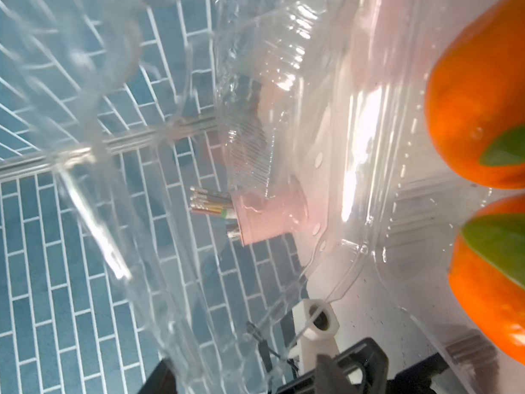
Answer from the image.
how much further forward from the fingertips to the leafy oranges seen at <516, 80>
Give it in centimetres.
2.0 centimetres
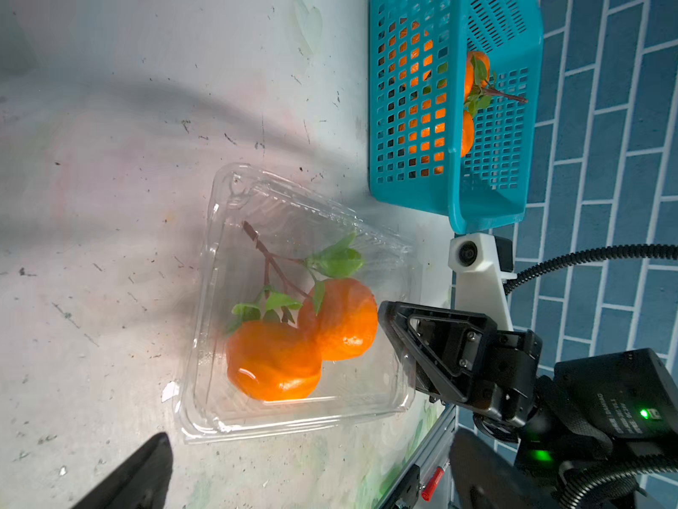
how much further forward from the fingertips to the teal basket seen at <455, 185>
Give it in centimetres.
17.8 centimetres
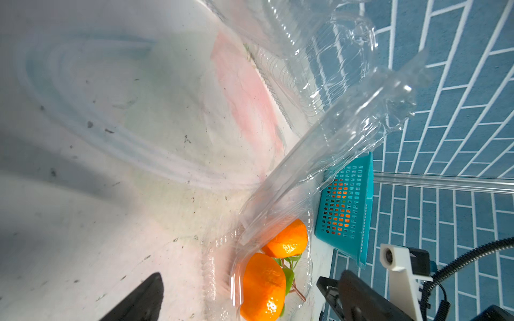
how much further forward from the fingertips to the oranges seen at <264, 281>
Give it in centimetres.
5.2 centimetres
